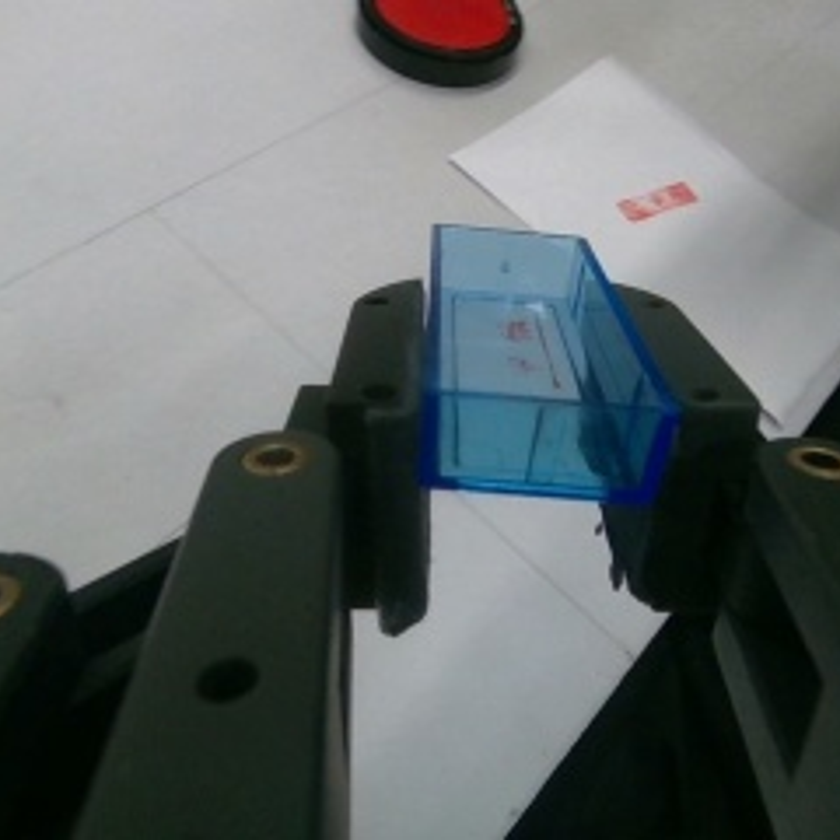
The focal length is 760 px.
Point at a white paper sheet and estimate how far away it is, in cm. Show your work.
Location: (610, 173)
Edges: (544, 101), (838, 354)
Span in the image = sqrt((838 - 544)**2 + (354 - 101)**2) = 388 px
Physical span ~ 15.0 cm
Depth = focal length * physical span / span in the image = 760 * 15.0 / 388 = 29.4 cm
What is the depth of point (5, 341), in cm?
20.6
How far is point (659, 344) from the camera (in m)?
0.100
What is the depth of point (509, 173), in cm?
28.0
